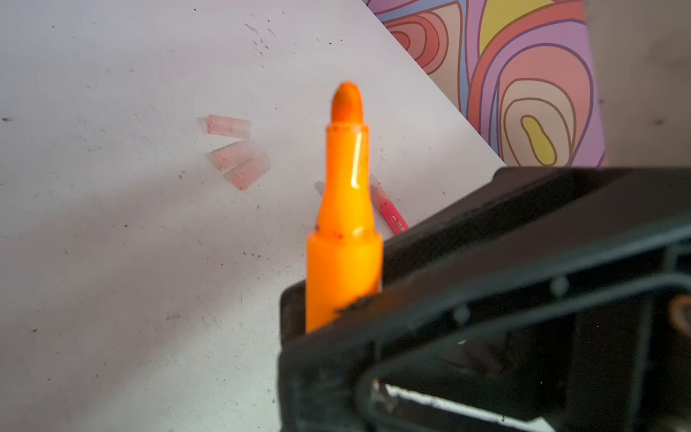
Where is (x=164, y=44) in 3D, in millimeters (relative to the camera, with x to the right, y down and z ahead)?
(-177, -155, 302)

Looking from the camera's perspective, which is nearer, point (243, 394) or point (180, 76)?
point (243, 394)

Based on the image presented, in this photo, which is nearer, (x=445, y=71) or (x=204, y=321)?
(x=204, y=321)

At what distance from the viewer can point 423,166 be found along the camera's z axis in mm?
424

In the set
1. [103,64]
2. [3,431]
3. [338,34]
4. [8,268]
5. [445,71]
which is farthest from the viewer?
[445,71]

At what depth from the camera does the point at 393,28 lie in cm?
64.8

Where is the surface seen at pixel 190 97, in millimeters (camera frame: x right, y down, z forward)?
(-144, -102, 287)

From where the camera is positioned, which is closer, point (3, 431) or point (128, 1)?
point (3, 431)

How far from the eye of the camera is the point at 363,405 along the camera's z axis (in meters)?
0.061

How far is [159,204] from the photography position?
0.225 m

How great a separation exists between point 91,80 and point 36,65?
0.108ft

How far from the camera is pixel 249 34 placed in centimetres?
37.7

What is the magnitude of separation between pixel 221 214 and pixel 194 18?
233 mm

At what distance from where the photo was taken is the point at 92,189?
208mm

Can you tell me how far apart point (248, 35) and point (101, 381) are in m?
0.354

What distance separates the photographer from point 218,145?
276 millimetres

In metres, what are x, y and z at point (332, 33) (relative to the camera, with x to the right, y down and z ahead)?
(-0.019, -0.259, 0.480)

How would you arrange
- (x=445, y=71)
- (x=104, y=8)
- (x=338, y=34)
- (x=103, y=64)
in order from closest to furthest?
(x=103, y=64) < (x=104, y=8) < (x=338, y=34) < (x=445, y=71)

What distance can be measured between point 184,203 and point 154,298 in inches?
2.76

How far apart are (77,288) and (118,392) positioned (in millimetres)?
61

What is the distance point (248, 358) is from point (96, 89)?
22.9 cm

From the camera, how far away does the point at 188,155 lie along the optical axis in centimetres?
25.7

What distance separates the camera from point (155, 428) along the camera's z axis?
166 mm
